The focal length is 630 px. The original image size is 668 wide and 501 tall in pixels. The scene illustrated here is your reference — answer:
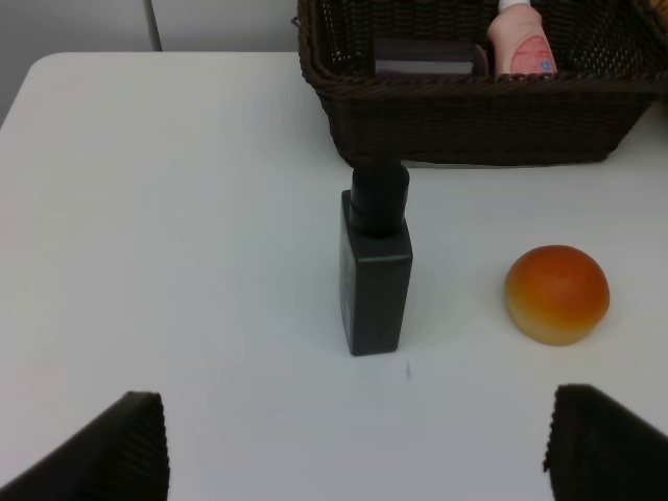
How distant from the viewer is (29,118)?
0.571m

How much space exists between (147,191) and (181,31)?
220 mm

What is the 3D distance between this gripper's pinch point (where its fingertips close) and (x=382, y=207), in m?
0.229

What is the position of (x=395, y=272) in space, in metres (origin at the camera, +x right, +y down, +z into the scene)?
(0.031, 0.010, 0.361)

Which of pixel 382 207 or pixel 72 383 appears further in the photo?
pixel 72 383

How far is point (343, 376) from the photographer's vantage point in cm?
41.8

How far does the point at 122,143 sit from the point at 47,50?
7.61 inches

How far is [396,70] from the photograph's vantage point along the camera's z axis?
484mm

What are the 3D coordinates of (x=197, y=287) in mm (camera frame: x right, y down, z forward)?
(-103, 24, 459)

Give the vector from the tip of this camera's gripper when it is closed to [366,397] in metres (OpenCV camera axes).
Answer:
(0.014, 0.062, 0.285)

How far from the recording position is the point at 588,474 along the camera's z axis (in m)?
0.106

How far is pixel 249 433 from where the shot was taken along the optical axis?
390 millimetres

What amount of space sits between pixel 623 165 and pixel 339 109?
0.263 m

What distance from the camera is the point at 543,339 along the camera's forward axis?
0.434 meters

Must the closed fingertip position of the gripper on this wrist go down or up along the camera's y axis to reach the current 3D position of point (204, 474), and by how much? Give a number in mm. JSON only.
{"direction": "down", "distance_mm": 98}

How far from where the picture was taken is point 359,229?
35.9cm

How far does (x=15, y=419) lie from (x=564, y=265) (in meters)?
0.362

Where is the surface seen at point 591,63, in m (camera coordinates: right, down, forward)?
(0.231, -0.176, 0.587)

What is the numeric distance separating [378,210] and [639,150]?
1.111 feet

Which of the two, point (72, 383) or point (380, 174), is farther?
point (72, 383)

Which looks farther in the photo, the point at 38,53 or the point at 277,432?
the point at 38,53

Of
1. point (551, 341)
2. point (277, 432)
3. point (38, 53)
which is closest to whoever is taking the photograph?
point (277, 432)

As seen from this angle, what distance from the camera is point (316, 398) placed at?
0.407 m

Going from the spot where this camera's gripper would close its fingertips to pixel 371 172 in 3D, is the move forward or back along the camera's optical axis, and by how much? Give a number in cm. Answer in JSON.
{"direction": "forward", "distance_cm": 22.2}

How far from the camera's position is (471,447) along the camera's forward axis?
39.0cm

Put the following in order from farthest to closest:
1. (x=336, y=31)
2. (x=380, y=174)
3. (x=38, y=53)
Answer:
(x=38, y=53) → (x=336, y=31) → (x=380, y=174)

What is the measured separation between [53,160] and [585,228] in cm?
44.2
